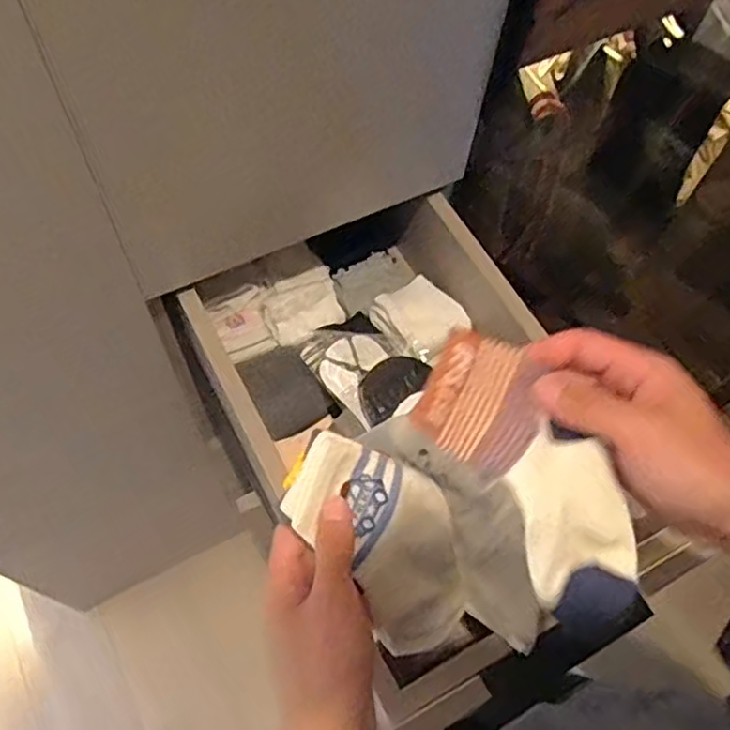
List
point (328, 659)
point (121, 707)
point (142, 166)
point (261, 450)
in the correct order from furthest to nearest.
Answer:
point (121, 707) > point (142, 166) > point (261, 450) > point (328, 659)

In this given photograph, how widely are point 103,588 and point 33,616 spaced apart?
0.50 metres

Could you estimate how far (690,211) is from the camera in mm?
1164

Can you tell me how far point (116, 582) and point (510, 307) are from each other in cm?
71.9

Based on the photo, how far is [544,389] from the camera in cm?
36.4

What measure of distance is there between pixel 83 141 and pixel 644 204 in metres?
0.88

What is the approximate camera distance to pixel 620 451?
13.68 inches

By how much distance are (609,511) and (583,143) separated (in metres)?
0.83

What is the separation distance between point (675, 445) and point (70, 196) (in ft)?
2.27

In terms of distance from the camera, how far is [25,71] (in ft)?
2.28

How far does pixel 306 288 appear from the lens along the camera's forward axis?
0.81m

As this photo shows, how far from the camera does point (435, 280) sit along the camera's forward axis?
82.9 cm

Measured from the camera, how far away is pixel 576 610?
0.54 metres

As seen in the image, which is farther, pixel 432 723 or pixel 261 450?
pixel 261 450

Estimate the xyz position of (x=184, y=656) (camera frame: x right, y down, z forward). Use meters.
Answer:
(-0.362, 0.584, 1.351)

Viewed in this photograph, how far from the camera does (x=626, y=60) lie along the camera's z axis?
988 millimetres

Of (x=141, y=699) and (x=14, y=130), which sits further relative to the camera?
(x=141, y=699)

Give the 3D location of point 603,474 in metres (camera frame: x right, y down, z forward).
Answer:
(0.125, 0.057, 0.357)

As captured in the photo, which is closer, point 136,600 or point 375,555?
point 375,555

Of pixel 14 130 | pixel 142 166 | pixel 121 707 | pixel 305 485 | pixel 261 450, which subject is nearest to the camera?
pixel 305 485

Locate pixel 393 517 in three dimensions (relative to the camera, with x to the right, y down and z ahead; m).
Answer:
(0.018, 0.096, 0.428)

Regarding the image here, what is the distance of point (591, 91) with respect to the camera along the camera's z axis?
1002 mm

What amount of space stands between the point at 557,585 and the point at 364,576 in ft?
0.41
